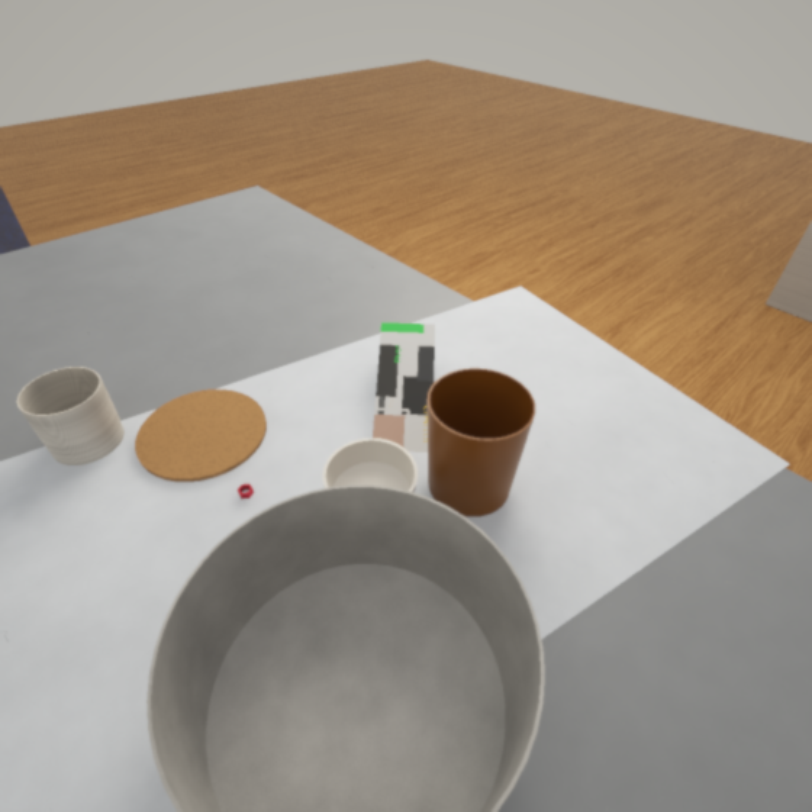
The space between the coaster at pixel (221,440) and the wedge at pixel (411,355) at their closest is 8 cm.
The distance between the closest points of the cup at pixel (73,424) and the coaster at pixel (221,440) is 1 cm.
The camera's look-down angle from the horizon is 43°.
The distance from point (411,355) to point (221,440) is 17 cm.
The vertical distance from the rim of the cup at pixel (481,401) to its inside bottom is 8 cm.
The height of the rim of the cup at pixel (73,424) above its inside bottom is 5 cm.
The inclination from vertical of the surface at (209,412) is 90°.
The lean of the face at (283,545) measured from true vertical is 3°.
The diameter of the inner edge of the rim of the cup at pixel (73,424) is 5 cm.
